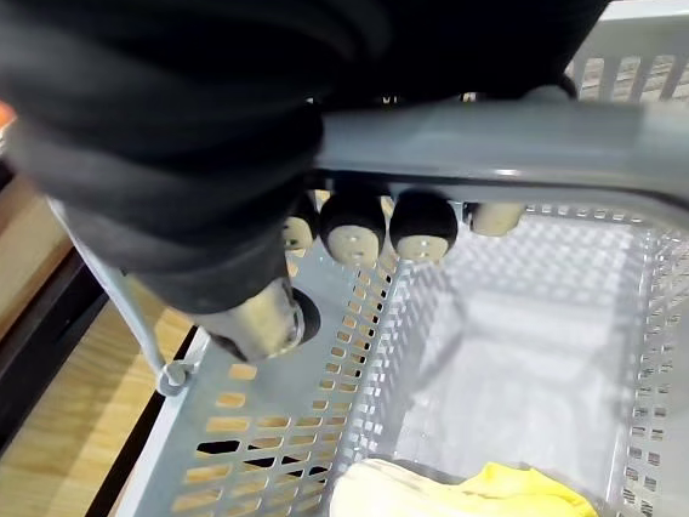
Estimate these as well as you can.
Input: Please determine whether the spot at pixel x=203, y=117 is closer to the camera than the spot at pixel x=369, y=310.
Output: Yes.
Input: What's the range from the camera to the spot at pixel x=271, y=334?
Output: 9.2 cm.
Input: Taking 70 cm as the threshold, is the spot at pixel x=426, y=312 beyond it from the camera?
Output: No.
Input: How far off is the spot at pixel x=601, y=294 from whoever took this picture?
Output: 29.9 cm.
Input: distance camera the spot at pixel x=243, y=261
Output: 6.8 cm.
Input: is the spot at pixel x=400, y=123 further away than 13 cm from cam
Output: No.
